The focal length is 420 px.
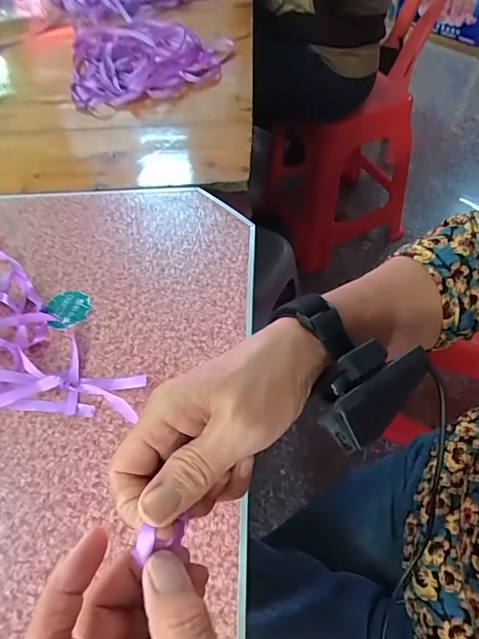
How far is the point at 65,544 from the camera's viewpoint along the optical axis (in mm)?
289

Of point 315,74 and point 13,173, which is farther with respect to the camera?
point 315,74

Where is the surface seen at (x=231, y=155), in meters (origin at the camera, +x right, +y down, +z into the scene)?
(-0.010, -0.216, 0.551)

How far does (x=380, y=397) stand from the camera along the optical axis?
227 millimetres

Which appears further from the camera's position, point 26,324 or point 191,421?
point 26,324

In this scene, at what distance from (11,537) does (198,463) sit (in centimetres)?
18.9

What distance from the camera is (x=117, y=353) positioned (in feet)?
1.24

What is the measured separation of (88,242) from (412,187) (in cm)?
149.2

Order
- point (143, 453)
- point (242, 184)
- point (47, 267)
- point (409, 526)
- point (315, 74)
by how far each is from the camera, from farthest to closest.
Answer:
point (315, 74) > point (242, 184) > point (47, 267) > point (409, 526) > point (143, 453)

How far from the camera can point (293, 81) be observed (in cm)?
115.0

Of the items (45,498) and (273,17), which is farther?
(273,17)

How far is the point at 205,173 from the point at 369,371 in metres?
0.40

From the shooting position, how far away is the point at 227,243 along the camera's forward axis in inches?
17.57

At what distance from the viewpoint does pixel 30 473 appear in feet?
1.05

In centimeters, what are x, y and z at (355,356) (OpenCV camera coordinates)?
(6.5, 2.1, 23.3)

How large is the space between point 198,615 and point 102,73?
76.4 centimetres

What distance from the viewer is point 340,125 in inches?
42.91

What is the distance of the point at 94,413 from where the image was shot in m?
0.34

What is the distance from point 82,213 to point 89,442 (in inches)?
11.20

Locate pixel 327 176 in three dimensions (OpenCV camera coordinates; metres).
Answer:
(0.274, -0.446, 1.299)

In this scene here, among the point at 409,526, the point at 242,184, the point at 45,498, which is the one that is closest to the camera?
the point at 45,498

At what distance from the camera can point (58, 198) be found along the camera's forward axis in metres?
0.51

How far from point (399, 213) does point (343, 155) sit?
0.32m
